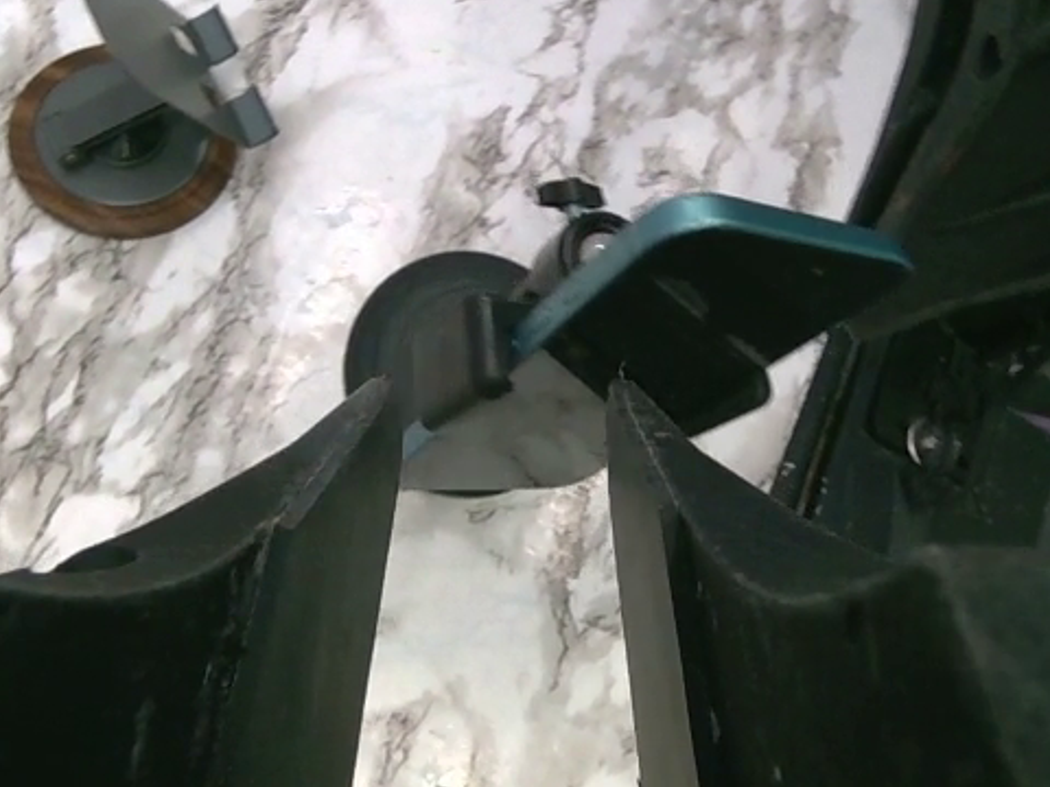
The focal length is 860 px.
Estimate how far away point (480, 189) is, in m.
0.425
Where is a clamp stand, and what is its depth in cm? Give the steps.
Position in the image: (127, 132)
Edge pixels: (69, 223), (179, 14)
Size in the image = √((179 − 69)² + (223 − 14)²) = 236 px
Actual size ≈ 10.1 cm
Distance = focal length × actual size / size in the image = 860 × 10.1 / 236 = 36.8 cm
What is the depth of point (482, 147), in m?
0.432
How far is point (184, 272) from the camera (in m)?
0.374
